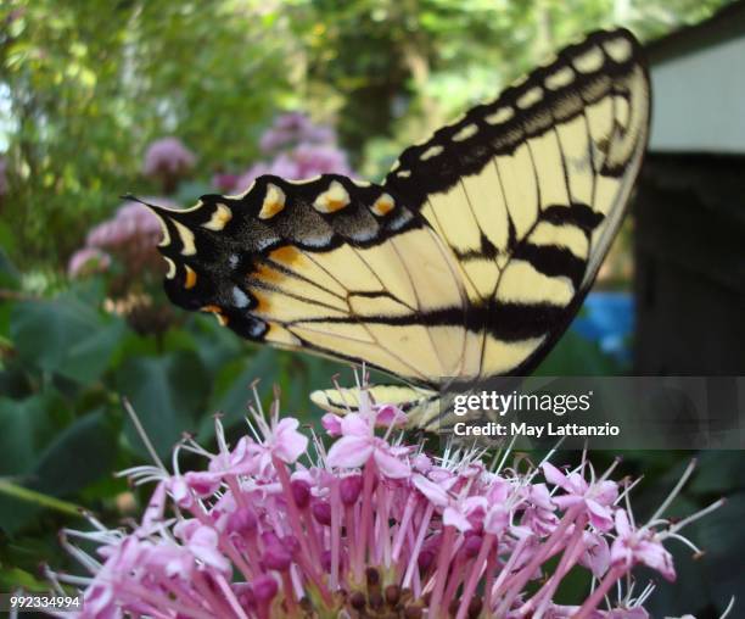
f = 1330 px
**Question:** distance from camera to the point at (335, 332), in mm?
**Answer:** 230 millimetres, roughly.

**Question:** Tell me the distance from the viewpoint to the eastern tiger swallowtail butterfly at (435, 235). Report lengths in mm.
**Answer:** Roughly 221 millimetres.

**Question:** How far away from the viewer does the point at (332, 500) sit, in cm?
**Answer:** Somewhere near 16.8 centimetres.

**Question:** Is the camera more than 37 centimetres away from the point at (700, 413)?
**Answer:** No

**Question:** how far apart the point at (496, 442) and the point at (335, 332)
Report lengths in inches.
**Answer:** roughly 2.0 inches

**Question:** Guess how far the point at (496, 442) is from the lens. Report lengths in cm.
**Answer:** About 18.7 centimetres from the camera.

